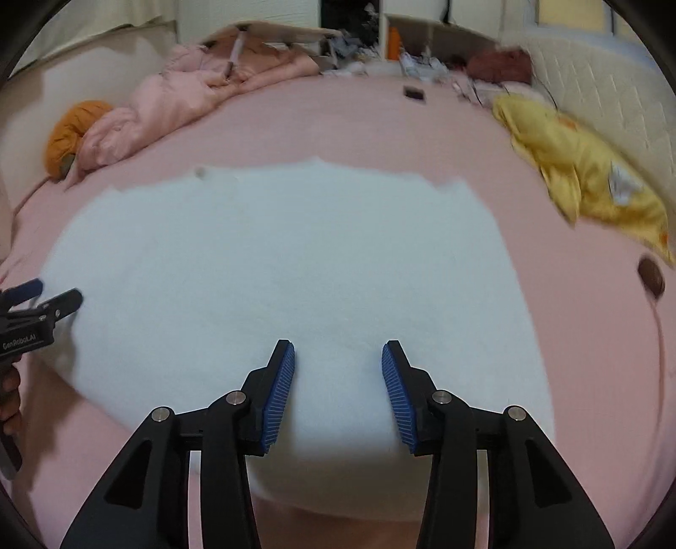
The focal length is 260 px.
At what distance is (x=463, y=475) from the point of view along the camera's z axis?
0.044m

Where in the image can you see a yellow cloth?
(587,182)

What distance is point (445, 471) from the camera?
0.153 feet

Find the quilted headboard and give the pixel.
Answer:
[604,110]
